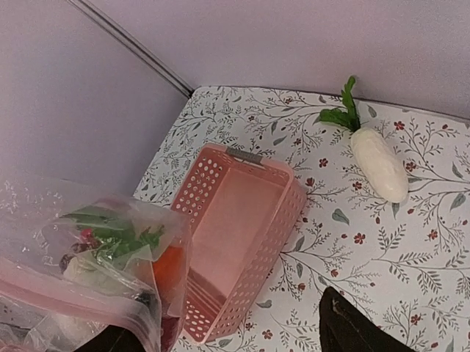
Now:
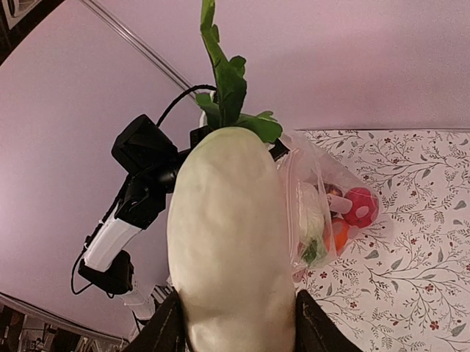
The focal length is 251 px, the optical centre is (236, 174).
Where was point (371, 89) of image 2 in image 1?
[385, 36]
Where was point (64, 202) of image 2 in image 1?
out of view
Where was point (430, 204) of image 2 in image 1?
[456, 260]
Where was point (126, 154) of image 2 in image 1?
moved
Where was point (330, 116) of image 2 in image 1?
[309, 72]
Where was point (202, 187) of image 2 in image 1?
moved
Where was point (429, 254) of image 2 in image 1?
[434, 344]
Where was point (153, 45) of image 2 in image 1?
out of view
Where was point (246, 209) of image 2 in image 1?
moved
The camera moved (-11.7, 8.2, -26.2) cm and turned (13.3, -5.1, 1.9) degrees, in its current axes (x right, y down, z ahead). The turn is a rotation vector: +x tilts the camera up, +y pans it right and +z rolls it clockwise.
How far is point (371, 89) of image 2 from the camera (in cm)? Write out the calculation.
In image 1: (385, 36)
Lens distortion: too large to triangulate
Estimated depth ≈ 54.5 cm
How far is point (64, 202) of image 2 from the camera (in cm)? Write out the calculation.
In image 1: out of view, so can't triangulate
Estimated depth ≈ 68.9 cm
